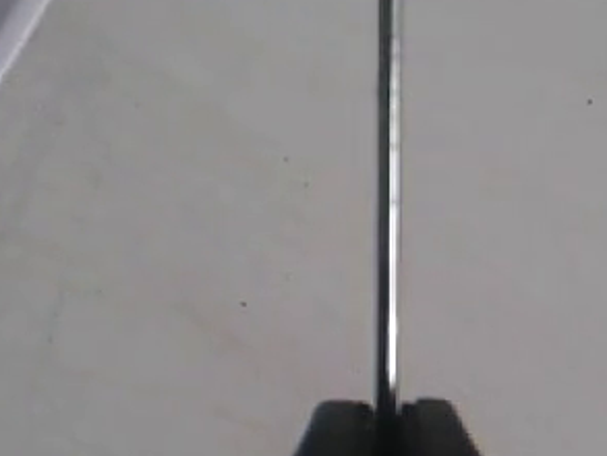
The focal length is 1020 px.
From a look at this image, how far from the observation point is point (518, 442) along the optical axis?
0.268 metres

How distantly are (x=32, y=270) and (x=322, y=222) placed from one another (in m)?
0.073

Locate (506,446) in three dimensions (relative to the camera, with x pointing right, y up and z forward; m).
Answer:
(0.053, -0.057, 0.268)

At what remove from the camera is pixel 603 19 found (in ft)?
0.905

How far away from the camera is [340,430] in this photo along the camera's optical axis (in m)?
0.107

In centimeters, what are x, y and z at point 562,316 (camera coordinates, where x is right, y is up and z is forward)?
(6.9, -2.4, 27.1)

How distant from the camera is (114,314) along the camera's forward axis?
26.2 cm

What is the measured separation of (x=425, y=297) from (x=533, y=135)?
5.3cm

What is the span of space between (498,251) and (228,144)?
7.7cm

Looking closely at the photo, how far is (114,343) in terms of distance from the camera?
10.31 inches

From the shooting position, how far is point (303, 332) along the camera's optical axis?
10.45 inches

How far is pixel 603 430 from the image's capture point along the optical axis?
27.0 centimetres

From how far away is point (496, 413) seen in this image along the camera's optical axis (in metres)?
0.268

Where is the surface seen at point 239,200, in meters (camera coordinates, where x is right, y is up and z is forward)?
(-0.017, 0.007, 0.266)

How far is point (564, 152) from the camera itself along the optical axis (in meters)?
0.273

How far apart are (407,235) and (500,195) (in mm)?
28

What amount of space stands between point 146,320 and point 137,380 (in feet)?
0.049

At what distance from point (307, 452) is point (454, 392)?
0.171 meters
